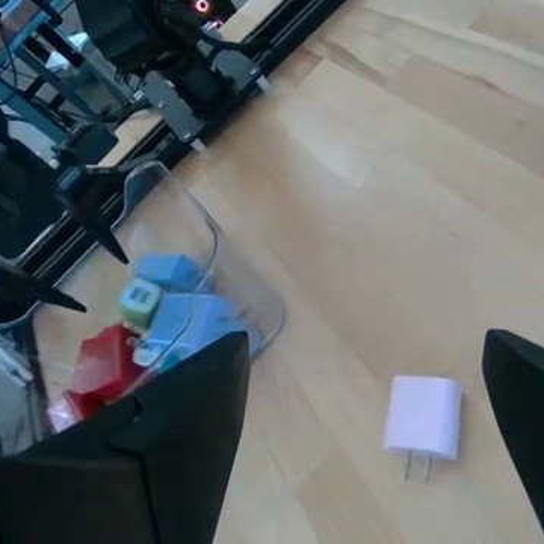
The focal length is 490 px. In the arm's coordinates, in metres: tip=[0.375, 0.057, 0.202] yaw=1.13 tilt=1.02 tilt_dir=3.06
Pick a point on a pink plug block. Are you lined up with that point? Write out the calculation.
Pink plug block: pixel (426, 398)
Spot straight below the gripper: (538, 485)
Error right in the picture ≈ -0.049 m
Error up in the picture ≈ 0.049 m
Picture right, in the arm's axes = (cos(yaw), sin(yaw)) = (cos(1.13), sin(1.13)) = (0.427, 0.904)
Picture up, in the arm's axes = (-sin(yaw), cos(yaw)) = (-0.904, 0.427)
Move = error right * picture right + error up * picture up = -0.049 * (0.427, 0.904) + 0.049 * (-0.904, 0.427) = (-0.065, -0.023) m
New position = tip + move = (0.375, 0.057) + (-0.065, -0.023) = (0.310, 0.034) m
Length of the move = sqrt((-0.065)^2 + (-0.023)^2) = 0.069 m
Lined up (within 0.02 m)? 0.069 >= 0.02, so no
